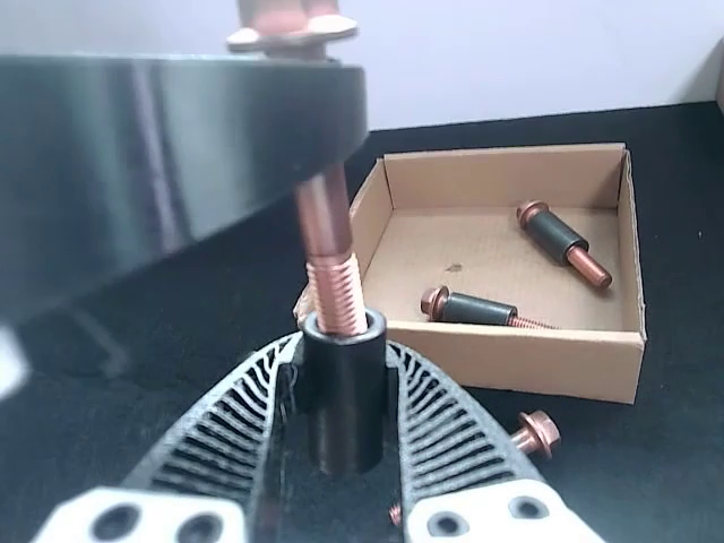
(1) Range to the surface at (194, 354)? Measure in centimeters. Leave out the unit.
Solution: 34.4
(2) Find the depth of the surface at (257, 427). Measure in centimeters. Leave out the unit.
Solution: 9.8
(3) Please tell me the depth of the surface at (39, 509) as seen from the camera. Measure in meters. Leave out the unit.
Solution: 0.276
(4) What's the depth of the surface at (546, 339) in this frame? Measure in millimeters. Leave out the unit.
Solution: 225
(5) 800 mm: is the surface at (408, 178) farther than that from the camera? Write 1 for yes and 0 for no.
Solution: 0
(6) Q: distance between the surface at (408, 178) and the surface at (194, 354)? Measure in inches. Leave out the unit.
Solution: 7.7
